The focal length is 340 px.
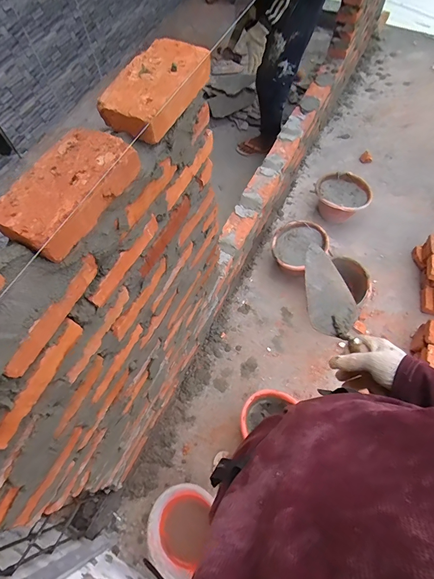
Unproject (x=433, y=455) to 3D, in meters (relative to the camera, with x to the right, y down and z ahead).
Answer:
(0.131, 0.101, 0.204)

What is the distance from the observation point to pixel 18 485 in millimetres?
545

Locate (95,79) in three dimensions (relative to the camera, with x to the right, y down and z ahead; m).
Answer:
(-0.774, -1.343, 2.154)

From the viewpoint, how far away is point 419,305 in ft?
4.891

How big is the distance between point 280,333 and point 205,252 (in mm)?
655

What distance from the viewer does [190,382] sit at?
1.361 m

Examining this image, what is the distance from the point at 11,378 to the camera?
435 mm

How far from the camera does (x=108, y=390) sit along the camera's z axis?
28.54 inches

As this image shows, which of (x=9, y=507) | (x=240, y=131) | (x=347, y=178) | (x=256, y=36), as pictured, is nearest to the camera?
(x=9, y=507)

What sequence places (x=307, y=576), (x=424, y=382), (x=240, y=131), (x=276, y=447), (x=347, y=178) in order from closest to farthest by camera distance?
(x=307, y=576)
(x=276, y=447)
(x=424, y=382)
(x=347, y=178)
(x=240, y=131)

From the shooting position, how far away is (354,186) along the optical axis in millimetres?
1588

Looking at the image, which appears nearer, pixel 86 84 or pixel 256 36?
pixel 256 36

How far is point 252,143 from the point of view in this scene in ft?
6.156

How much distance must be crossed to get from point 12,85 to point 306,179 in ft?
5.232

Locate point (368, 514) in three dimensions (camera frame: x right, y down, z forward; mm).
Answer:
(82, 121, 182)

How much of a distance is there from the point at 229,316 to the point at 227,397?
347mm

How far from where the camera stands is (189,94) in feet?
1.808

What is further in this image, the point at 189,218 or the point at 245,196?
the point at 245,196

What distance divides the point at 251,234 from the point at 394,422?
123.3 centimetres

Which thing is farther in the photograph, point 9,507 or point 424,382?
point 9,507

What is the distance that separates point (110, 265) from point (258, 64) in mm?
1340

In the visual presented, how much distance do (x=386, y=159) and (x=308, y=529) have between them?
6.923 ft

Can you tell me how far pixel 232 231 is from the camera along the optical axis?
135.5 centimetres
